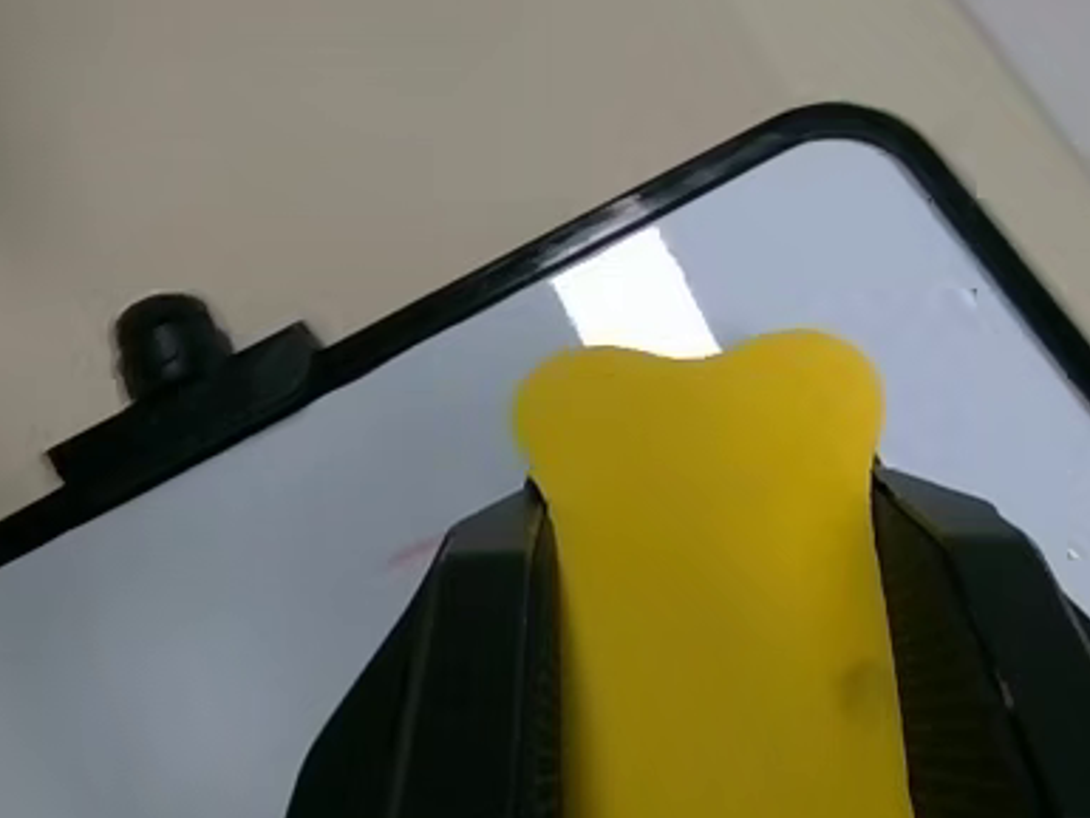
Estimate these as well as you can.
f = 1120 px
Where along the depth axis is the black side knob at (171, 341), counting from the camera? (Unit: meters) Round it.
0.13 m
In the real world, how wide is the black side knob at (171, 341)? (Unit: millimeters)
12 mm
